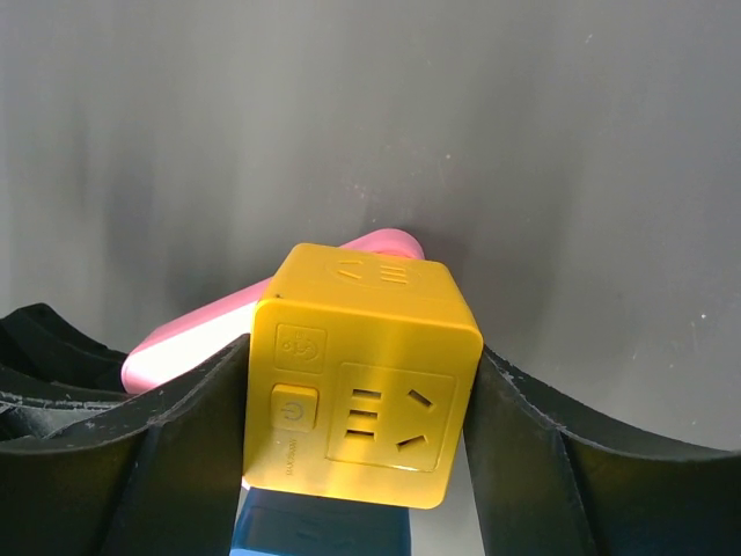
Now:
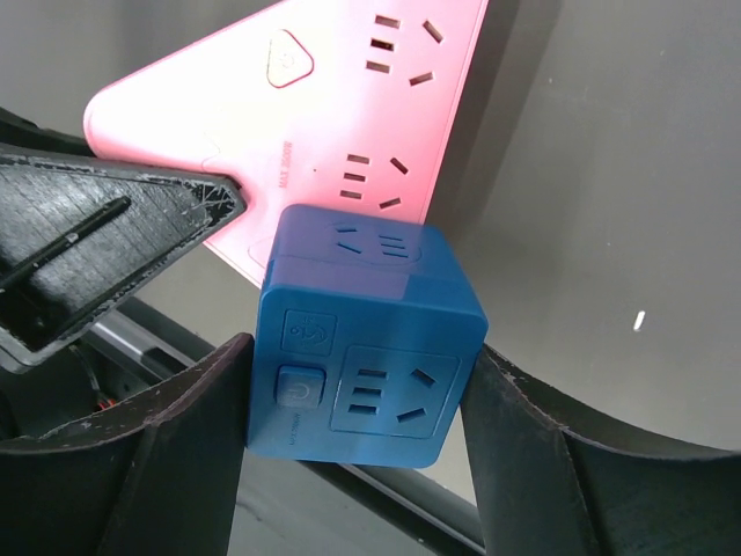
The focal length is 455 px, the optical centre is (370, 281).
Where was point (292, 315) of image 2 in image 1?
moved
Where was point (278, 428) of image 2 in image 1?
moved
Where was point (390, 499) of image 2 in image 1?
out of view
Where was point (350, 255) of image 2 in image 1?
moved
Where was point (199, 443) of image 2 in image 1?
on the gripper
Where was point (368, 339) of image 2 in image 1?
moved
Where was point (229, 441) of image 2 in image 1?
on the gripper
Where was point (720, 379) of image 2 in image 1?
out of view
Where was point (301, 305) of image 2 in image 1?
moved
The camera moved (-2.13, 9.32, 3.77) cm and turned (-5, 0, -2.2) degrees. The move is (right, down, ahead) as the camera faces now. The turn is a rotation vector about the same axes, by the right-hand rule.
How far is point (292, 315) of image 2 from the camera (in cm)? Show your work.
Same point in image 1: it moved, so can't triangulate
Depth ≈ 11.4 cm
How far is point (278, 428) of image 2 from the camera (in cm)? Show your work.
Same point in image 1: it moved, so can't triangulate
Depth ≈ 12.6 cm
